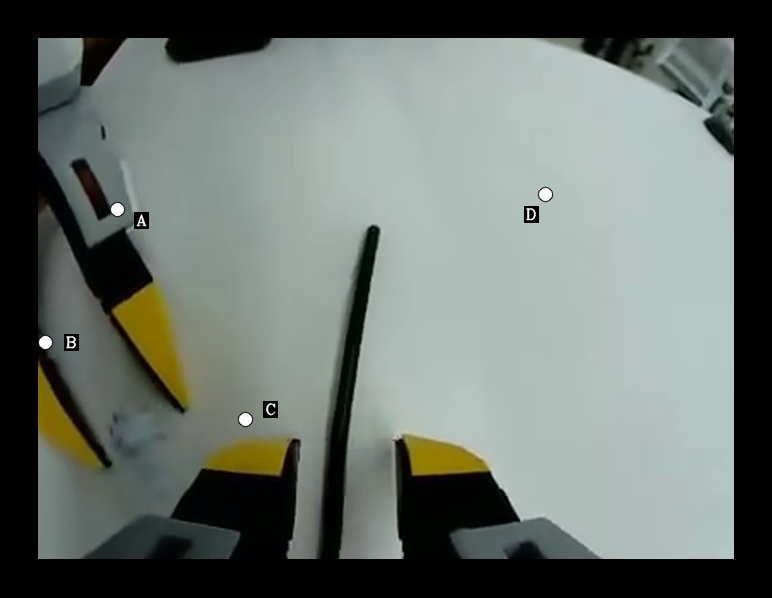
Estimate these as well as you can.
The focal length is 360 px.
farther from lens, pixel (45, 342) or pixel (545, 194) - Pixel (545, 194)
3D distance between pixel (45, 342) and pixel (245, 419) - 11 cm
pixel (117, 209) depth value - 10 cm
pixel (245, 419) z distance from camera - 13 cm
